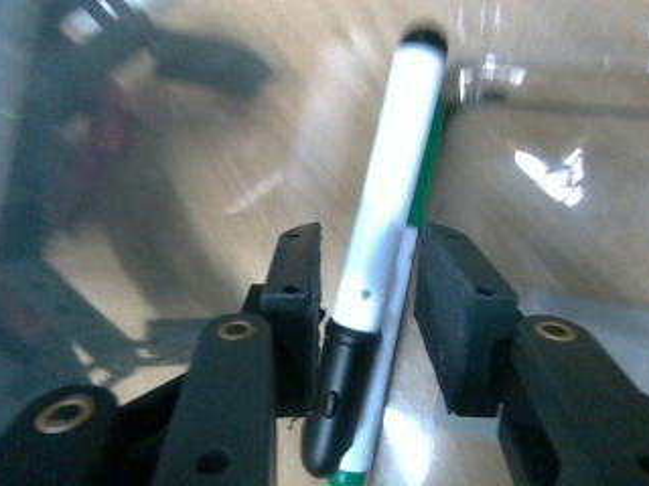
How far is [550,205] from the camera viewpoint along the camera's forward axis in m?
0.143

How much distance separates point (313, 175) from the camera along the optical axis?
0.174m

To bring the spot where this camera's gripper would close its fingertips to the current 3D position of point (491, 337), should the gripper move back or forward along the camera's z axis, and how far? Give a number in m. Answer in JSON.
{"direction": "back", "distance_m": 0.038}

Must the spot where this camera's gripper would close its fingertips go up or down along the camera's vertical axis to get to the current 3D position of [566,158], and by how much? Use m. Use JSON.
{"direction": "up", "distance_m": 0.034}

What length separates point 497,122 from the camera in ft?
0.492

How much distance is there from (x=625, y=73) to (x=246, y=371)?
14.8 cm

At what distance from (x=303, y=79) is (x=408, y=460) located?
0.150 m

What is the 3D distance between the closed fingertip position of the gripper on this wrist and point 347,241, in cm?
5.6

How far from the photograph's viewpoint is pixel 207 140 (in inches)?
7.59

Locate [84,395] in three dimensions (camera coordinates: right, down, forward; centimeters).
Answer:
(-3.3, 2.1, 6.1)

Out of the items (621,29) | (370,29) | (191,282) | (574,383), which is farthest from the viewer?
(191,282)

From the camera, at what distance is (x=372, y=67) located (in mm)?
167

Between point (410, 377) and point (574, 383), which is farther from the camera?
point (410, 377)

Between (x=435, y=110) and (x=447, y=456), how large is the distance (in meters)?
0.117

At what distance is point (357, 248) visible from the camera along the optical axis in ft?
0.421

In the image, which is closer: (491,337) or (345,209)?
(491,337)

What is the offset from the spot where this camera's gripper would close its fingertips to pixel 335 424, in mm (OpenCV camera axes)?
(-6, 46, 14)

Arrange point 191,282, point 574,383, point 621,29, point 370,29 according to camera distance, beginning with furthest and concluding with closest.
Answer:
point 191,282
point 370,29
point 621,29
point 574,383

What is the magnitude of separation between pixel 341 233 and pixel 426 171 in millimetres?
42

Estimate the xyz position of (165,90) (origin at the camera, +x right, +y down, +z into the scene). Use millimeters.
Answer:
(-73, -70, 201)

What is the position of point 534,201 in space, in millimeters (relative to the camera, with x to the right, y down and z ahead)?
(69, -14, 145)

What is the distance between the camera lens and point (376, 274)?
0.415 ft

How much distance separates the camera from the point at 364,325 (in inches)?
4.98

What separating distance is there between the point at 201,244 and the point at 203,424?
5.72 inches

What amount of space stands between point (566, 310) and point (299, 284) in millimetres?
103

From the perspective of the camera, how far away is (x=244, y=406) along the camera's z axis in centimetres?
5.6

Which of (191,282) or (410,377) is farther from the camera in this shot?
(191,282)
